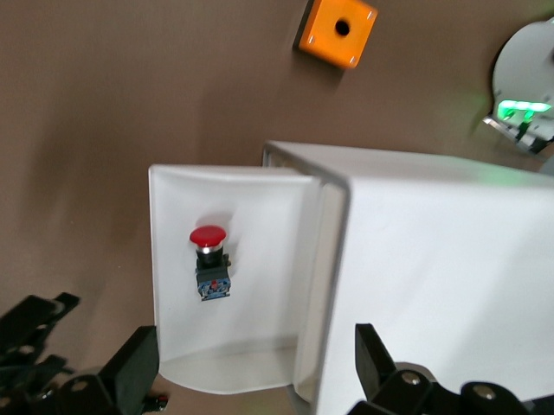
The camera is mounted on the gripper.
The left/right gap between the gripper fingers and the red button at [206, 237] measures 52 millimetres to the left.
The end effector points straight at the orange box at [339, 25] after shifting 92 millimetres to the right and 264 millimetres up.
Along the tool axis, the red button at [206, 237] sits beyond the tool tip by 137 millimetres.
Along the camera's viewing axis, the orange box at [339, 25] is 430 millimetres out.
